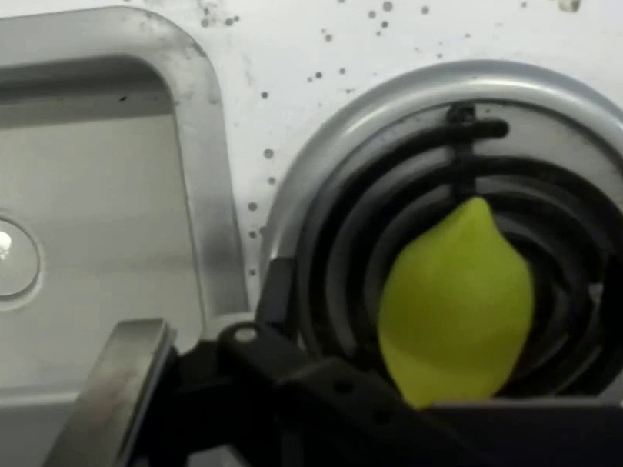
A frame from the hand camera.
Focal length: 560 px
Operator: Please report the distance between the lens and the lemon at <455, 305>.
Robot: Roughly 144 mm.
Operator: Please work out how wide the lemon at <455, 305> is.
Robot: Roughly 45 mm.
